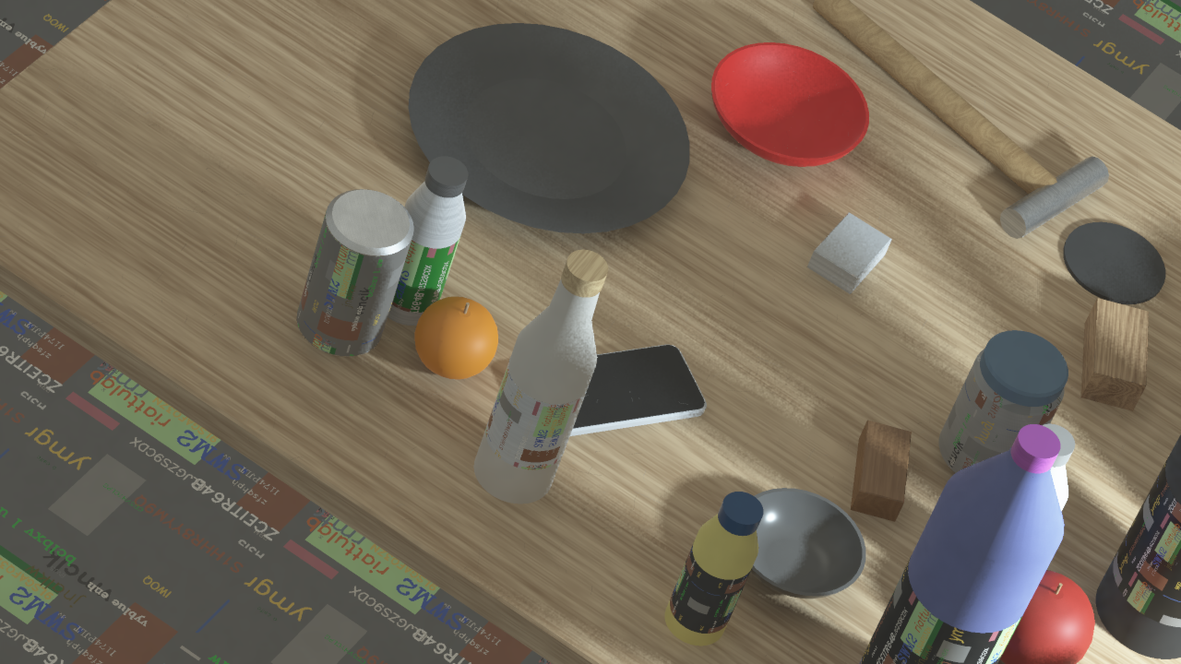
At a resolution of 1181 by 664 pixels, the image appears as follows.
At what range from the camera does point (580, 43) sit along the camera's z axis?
3.32 metres

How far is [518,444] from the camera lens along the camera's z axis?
2957 millimetres

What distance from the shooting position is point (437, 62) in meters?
3.27

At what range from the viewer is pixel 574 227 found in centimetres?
318.3

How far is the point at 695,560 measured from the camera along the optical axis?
2.90 metres

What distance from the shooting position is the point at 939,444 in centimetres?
313.6

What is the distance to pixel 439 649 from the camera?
13.153ft

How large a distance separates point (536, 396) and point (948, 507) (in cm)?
32.3

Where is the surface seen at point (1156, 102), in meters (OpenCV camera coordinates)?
(0.668, -0.270, 4.808)

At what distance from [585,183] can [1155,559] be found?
1.845 feet

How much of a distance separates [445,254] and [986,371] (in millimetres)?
415

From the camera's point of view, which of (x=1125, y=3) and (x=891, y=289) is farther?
(x=1125, y=3)

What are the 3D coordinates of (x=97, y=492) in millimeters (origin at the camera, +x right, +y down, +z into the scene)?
(-488, 158, 4036)

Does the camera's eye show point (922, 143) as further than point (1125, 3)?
No

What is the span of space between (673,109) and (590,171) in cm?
10.0

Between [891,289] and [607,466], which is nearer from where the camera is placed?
[607,466]

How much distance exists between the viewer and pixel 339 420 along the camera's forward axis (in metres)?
3.02
